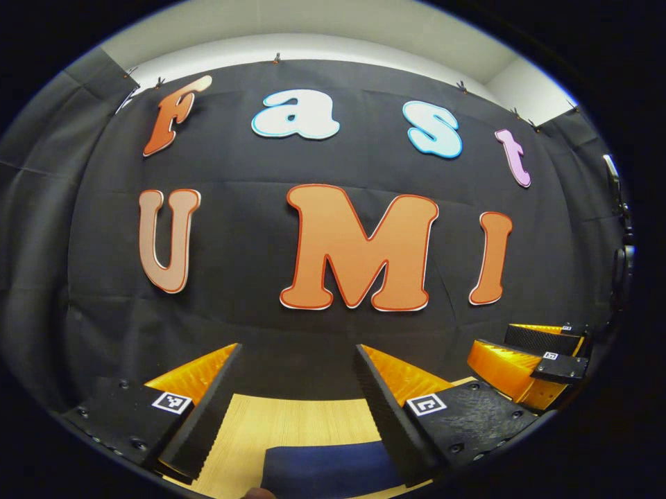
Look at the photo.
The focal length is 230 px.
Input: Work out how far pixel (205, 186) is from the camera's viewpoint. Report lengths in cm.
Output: 23.7 cm or so.
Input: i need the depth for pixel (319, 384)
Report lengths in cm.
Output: It's about 23.9 cm away.
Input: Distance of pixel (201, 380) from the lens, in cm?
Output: Close to 8.3 cm.
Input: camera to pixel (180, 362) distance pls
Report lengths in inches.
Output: About 10.1 in from the camera.
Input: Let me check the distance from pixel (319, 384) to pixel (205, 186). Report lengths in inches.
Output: About 12.9 in.
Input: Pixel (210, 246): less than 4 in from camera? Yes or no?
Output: No.
